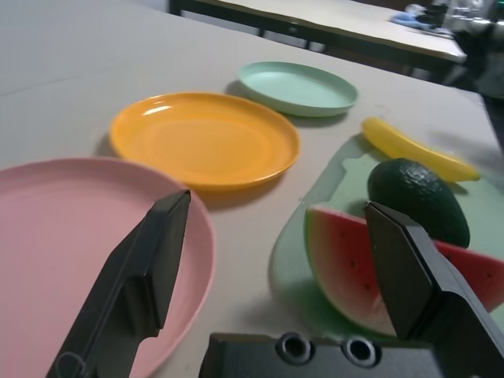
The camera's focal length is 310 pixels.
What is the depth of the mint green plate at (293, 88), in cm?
48.5
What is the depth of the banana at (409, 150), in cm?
35.7
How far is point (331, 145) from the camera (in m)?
0.395
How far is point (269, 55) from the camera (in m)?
0.642
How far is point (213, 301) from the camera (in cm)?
20.9
